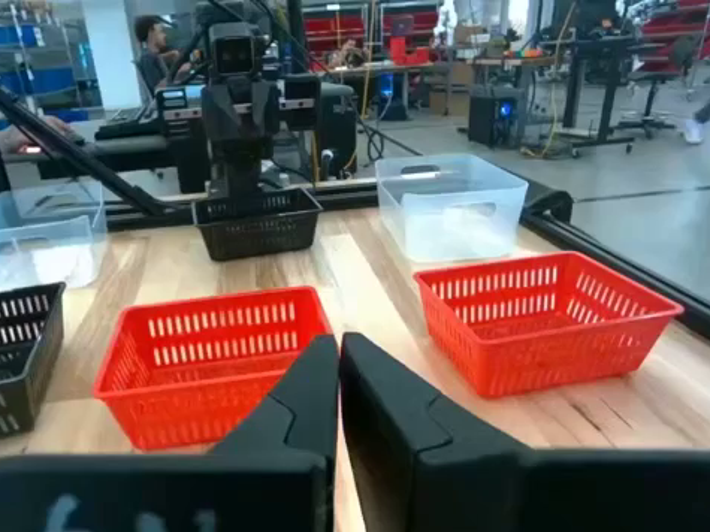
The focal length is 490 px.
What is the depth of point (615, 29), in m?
4.035
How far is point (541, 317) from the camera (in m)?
0.421
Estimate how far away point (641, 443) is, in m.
0.299
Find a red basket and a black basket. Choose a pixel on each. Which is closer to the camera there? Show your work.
Red basket: at (543, 319), depth ≈ 41.9 cm
Black basket: at (260, 224), depth ≈ 59.1 cm
Comparison: 41.9 < 59.1
Closer to the camera: red basket
